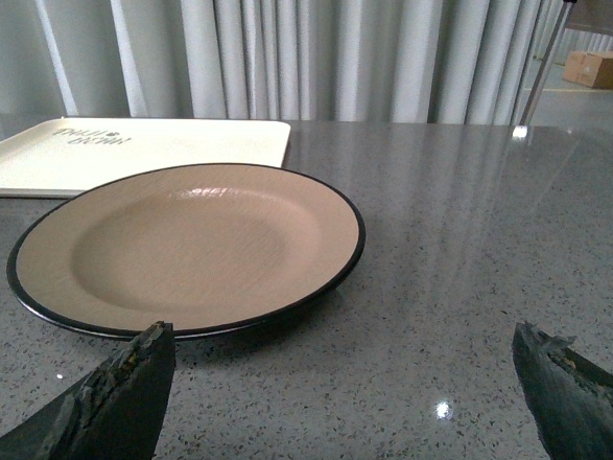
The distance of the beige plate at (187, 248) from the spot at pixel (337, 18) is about 0.503 m.
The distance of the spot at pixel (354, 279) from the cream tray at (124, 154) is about 0.390 m.
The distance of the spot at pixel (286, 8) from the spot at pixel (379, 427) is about 0.602 m.
